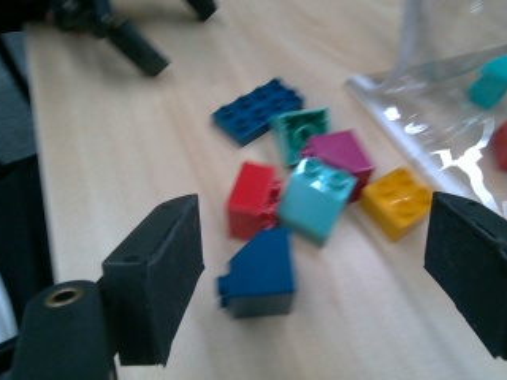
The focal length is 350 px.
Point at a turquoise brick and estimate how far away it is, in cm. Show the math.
Position in the image: (316, 197)
Edges: (296, 229), (330, 167)
Span in the image = sqrt((330 - 296)^2 + (229 - 167)^2) = 71 px
Actual span: about 3.9 cm
Depth = focal length * actual span / span in the image = 350 * 3.9 / 71 = 19.2 cm
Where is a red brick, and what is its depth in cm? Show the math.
Position in the image: (254, 197)
Edges: (229, 197), (276, 205)
Span in the image = sqrt((276 - 229)^2 + (205 - 197)^2) = 48 px
Actual span: about 2.4 cm
Depth = focal length * actual span / span in the image = 350 * 2.4 / 48 = 17.5 cm
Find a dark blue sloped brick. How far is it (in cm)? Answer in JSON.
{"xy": [259, 274], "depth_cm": 14.8}
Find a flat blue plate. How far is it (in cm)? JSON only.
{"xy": [259, 111], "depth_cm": 23.9}
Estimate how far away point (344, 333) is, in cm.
16.6
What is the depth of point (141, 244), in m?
0.07
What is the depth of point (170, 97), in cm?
25.9
